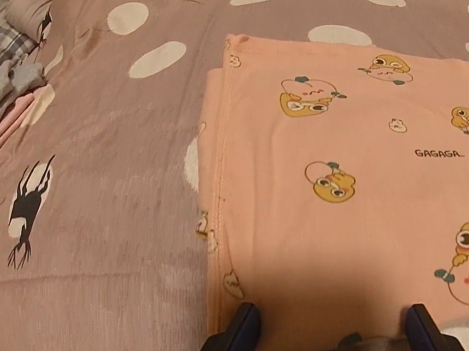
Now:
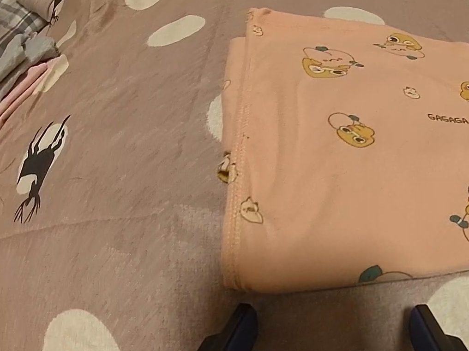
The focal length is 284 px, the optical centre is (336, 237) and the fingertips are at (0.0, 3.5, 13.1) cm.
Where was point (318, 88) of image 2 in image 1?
[297, 131]
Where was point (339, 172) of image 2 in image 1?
[316, 236]
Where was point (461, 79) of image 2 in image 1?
[452, 104]
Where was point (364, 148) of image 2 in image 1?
[343, 202]
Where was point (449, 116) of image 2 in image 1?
[439, 149]
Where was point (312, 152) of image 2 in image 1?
[290, 208]
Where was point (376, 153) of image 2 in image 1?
[356, 206]
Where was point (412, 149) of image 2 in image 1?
[397, 196]
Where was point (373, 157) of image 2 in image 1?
[353, 212]
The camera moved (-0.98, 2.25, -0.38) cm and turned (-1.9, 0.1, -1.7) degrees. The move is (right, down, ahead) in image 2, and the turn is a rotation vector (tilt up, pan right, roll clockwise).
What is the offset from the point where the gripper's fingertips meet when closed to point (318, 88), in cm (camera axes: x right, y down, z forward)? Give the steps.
In image 1: (297, 131)
Lens distortion: too large to triangulate
Depth by eye ~ 15.9 cm
Right of the camera ~ -1.1 cm
Down from the camera ~ -9.3 cm
From the fingertips = (right, down, depth) - fingertips = (-1.1, -9.3, 15.9) - (0.0, 3.5, 13.1) = (-1.1, -12.8, 2.8) cm
Between the fingers? no
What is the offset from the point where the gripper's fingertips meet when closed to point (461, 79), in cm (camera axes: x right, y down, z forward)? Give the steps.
In image 1: (452, 104)
Lens distortion: too large to triangulate
Depth by eye ~ 18.9 cm
Right of the camera ~ 10.2 cm
Down from the camera ~ -12.9 cm
From the fingertips = (right, down, depth) - fingertips = (10.2, -12.9, 18.9) - (0.0, 3.5, 13.1) = (10.2, -16.4, 5.8) cm
Between the fingers? no
